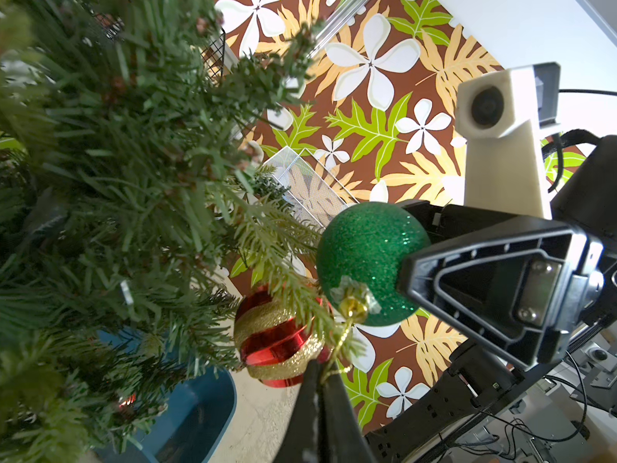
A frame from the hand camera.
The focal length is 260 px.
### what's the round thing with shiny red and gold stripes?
a christmas bauble

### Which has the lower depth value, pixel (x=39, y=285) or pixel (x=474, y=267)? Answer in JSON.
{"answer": "pixel (x=39, y=285)"}

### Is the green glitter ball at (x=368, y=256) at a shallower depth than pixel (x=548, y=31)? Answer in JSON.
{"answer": true}

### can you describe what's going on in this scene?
a robot arm with black gripper parts is working next to an artificial christmas tree, with shiny ornaments near its fingers. underneath is a brown surface printed with white flowers and green and tan leaves. there's also a blue container near the tree and some cables and equipment off to the side.

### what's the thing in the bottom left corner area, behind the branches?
it's a blue plastic container, like a bin or tub.

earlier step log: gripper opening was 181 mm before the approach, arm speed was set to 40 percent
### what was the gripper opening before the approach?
the gripper opening was 181 mm.

